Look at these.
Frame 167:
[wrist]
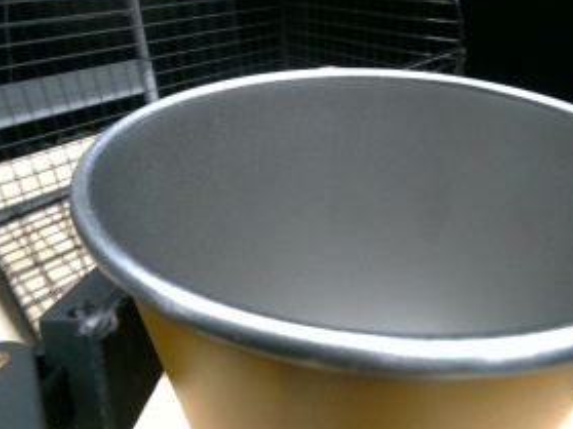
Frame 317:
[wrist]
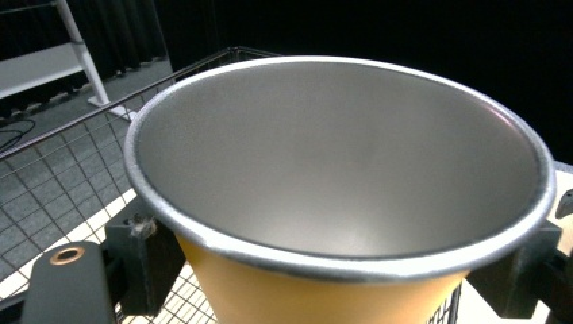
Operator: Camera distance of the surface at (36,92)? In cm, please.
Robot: Close to 181.4 centimetres.
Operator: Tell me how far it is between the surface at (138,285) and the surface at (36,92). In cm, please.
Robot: Approximately 235.5 centimetres.
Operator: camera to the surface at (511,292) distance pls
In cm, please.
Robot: The depth is 6.9 centimetres.
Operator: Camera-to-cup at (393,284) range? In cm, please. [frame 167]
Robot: Looks like 13.0 centimetres.
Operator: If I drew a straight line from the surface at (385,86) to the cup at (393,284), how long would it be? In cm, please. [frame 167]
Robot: ~5.6 centimetres
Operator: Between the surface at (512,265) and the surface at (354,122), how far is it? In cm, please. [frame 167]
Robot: They're about 5.4 centimetres apart.
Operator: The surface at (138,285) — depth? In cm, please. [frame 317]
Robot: I'd say 7.0 centimetres.
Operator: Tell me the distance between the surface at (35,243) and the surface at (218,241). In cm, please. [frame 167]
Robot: Around 26.1 centimetres.
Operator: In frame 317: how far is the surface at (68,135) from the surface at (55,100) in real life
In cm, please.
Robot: The distance is about 54.7 centimetres.
